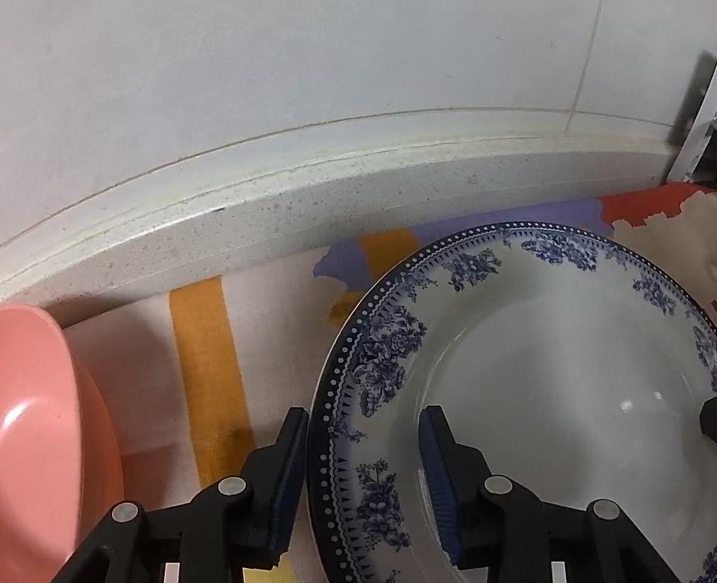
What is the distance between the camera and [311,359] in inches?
5.32

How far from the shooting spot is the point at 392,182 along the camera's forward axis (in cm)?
15.6

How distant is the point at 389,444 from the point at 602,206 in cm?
19.8

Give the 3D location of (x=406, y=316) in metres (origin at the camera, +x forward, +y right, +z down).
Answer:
(0.135, 0.018, 0.009)

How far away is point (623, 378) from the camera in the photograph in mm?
125

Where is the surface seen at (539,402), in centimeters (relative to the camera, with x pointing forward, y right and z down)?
(12.2, 6.8, 4.1)

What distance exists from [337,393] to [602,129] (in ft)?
0.742

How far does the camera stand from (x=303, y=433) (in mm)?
100

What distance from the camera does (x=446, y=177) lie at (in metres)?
0.163

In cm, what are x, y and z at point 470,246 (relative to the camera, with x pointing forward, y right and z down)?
(15.6, 4.9, -2.0)

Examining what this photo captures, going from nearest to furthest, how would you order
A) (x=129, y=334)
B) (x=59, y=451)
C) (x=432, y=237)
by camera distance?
(x=59, y=451), (x=129, y=334), (x=432, y=237)

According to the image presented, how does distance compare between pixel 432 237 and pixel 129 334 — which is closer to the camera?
pixel 129 334

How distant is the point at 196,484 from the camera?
107 mm

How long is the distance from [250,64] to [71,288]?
0.121 metres

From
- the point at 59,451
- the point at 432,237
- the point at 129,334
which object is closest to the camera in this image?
the point at 59,451

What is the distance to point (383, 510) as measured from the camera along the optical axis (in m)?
0.096

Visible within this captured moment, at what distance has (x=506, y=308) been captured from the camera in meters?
0.145

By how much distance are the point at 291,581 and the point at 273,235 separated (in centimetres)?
13.2

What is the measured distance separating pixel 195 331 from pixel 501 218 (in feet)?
0.510

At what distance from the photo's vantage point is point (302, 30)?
0.356 ft

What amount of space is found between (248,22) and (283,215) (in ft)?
0.263

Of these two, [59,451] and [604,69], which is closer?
[59,451]

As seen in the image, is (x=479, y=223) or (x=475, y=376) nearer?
(x=475, y=376)
